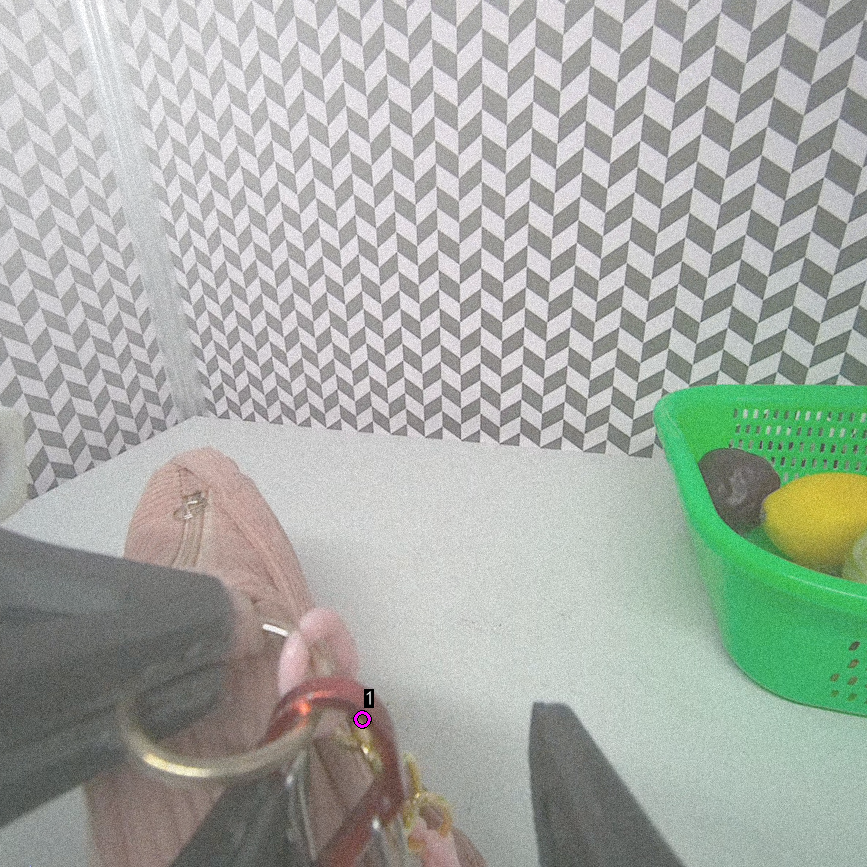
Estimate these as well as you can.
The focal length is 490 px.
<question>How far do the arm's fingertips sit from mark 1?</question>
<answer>0.7 centimetres</answer>
